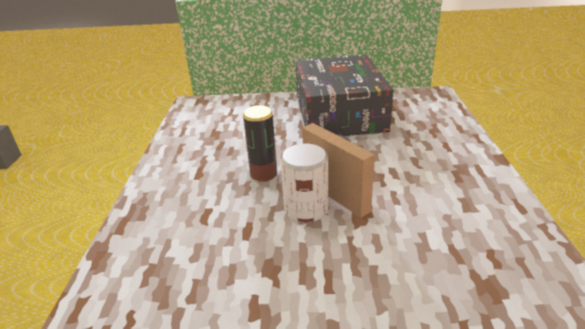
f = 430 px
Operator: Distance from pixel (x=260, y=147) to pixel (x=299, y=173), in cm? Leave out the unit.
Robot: 14
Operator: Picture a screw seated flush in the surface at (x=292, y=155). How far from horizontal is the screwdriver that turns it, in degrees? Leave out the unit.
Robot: 90
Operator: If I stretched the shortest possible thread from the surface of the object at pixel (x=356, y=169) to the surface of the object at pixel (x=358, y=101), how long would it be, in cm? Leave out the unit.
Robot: 14
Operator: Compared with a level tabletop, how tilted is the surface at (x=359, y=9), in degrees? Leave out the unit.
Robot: 90
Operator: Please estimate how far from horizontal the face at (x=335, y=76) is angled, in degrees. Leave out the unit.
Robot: 0
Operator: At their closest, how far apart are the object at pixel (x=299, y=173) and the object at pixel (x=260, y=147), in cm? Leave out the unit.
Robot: 7
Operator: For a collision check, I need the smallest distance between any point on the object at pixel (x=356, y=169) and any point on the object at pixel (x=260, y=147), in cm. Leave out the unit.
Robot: 5
